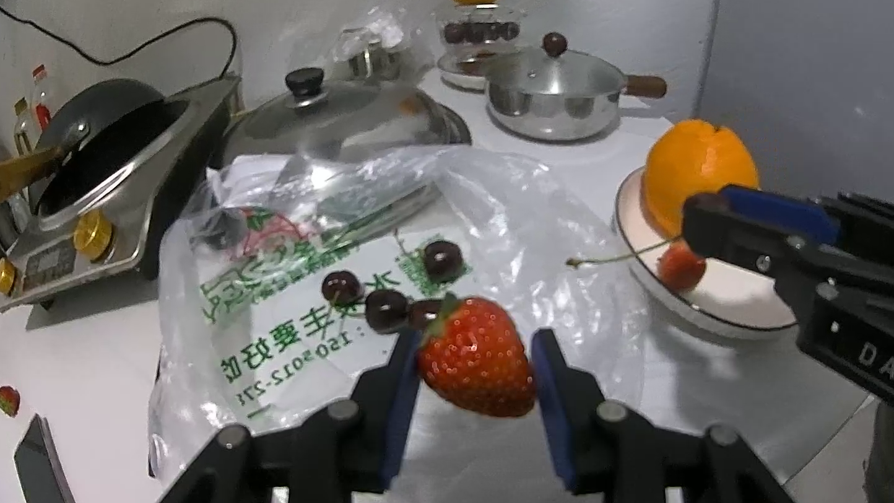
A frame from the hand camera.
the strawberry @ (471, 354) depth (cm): 9.8
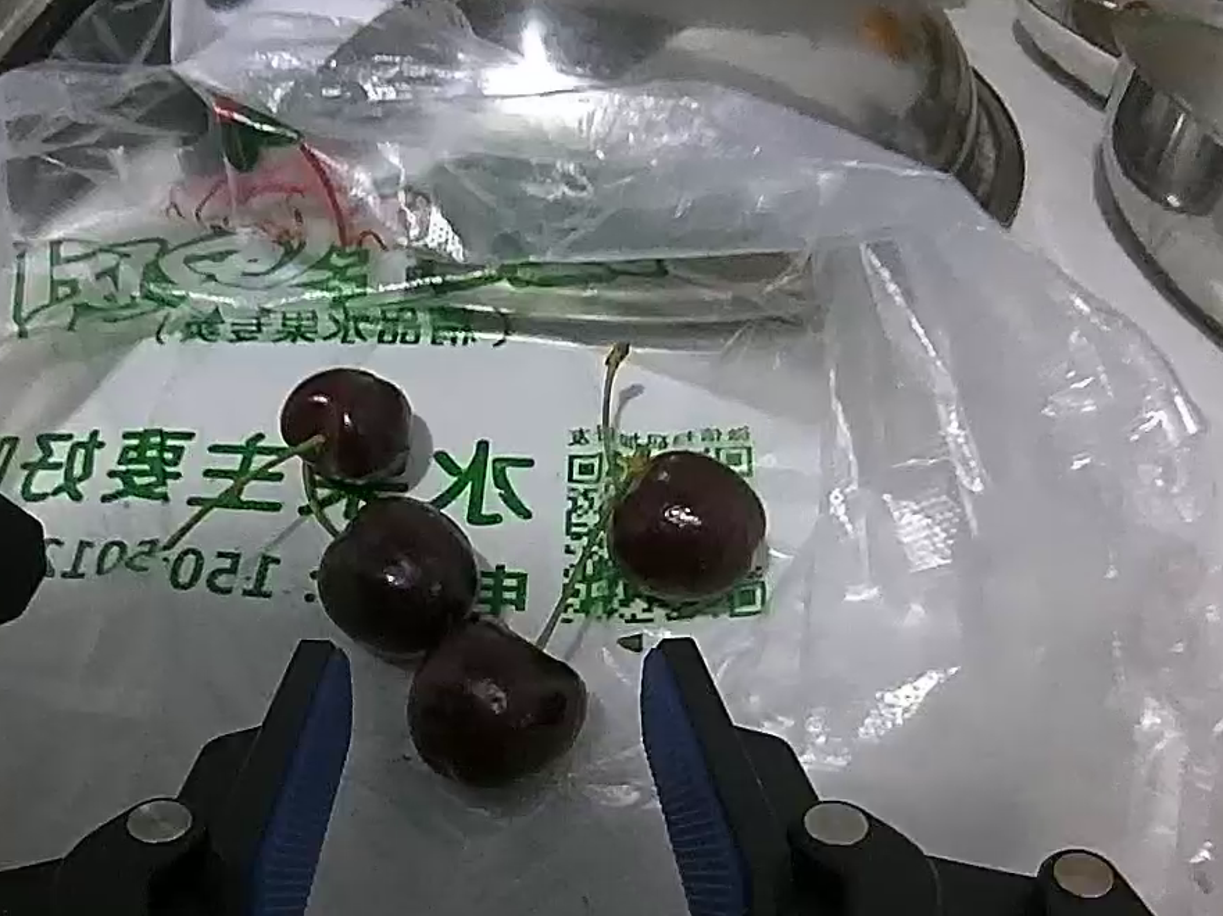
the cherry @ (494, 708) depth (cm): 12.5
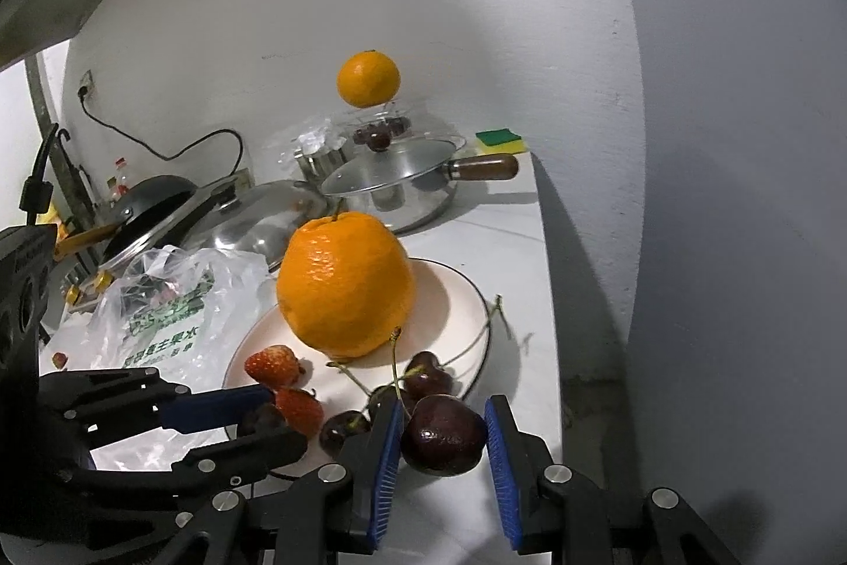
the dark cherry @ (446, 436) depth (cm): 10.7
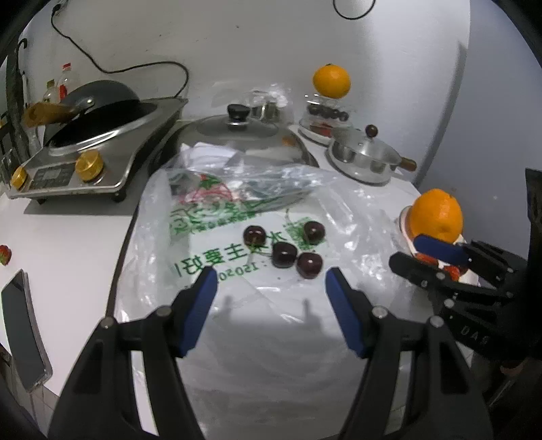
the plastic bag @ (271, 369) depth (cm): 13.9
